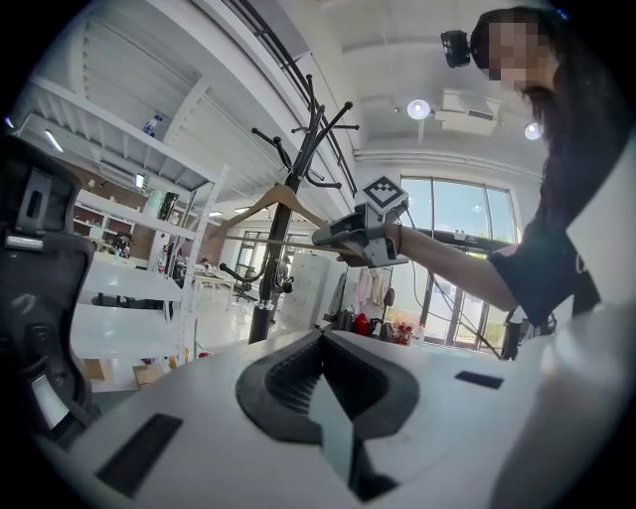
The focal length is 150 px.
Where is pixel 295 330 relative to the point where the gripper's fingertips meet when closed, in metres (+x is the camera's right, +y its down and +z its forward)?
(-0.560, 1.641, 3.056)

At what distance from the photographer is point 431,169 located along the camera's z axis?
10.808ft

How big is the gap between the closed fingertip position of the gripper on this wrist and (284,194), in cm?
31.9

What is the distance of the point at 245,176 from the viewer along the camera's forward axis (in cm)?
257.2

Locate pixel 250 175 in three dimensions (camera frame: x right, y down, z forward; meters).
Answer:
(-1.324, -1.543, 2.528)

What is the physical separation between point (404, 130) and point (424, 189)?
1840mm

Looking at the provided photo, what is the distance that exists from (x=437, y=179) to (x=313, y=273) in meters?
4.488

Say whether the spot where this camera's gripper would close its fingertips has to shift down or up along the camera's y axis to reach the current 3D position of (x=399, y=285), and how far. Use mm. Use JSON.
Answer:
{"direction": "down", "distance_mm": 660}

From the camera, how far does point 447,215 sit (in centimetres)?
317.8

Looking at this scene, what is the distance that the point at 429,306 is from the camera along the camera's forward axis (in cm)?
296.4

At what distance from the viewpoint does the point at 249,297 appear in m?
4.412

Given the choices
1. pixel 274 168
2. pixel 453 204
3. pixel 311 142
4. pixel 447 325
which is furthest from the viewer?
pixel 453 204

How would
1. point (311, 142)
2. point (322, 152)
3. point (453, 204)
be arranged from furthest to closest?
point (453, 204), point (322, 152), point (311, 142)

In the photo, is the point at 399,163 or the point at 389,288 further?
the point at 399,163

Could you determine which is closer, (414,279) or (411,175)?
(414,279)

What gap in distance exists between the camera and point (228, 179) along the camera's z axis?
106.56 inches

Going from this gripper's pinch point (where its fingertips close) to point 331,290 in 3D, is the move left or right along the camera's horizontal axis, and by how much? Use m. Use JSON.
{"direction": "right", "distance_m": 0.271}

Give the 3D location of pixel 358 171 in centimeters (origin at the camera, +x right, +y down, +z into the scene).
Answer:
(114.5, -253.4, 408.4)

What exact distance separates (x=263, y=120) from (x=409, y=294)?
13.185 ft

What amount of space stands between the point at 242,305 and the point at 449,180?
702.7cm

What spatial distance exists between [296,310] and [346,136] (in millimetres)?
4676

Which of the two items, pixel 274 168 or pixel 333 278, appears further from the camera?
pixel 333 278

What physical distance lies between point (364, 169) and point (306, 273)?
347.4cm

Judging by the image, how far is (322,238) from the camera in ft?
0.903

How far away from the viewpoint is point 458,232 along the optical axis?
9.826 ft

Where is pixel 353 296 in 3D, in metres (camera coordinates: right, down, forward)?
(0.749, 0.926, 3.276)

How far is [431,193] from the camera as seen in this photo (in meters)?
3.447
